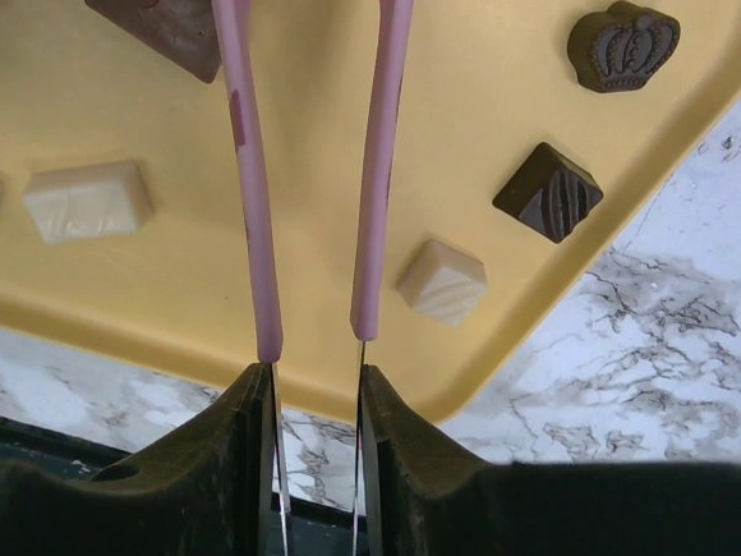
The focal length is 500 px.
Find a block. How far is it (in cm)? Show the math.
Location: (443, 284)
Edges: (410, 267), (478, 301)
Span in pixels = sqrt((478 - 410)^2 + (301 - 267)^2) = 76 px
Real span ≈ 2.9 cm
Distance from the camera = focal length * real span / span in pixels = 500 * 2.9 / 76 = 19.1 cm
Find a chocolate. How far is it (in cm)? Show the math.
Location: (620, 45)
Edges: (571, 34), (663, 62)
Span in pixels = sqrt((663 - 571)^2 + (62 - 34)^2) = 96 px
Real span ≈ 2.7 cm
Distance from the camera = focal length * real span / span in pixels = 500 * 2.7 / 96 = 14.1 cm
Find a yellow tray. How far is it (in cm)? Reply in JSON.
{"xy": [44, 88], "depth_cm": 15.1}
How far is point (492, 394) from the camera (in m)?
0.25
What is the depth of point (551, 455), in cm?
28.9
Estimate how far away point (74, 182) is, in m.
0.16
